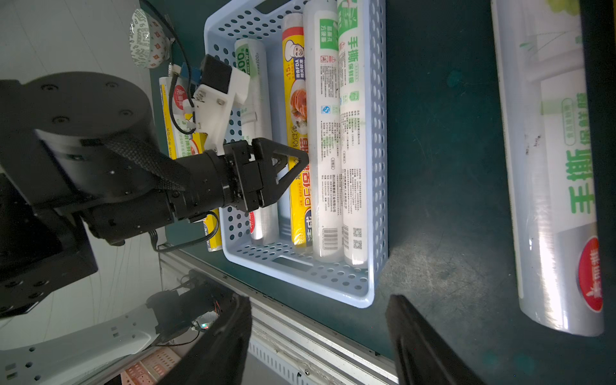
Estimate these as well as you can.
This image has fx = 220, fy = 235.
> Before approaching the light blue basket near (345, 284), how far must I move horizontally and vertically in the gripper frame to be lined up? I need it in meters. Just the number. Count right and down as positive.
[0.03, 0.11]
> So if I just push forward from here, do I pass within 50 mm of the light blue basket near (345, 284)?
no
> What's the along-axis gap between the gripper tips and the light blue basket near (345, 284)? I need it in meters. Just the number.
0.11
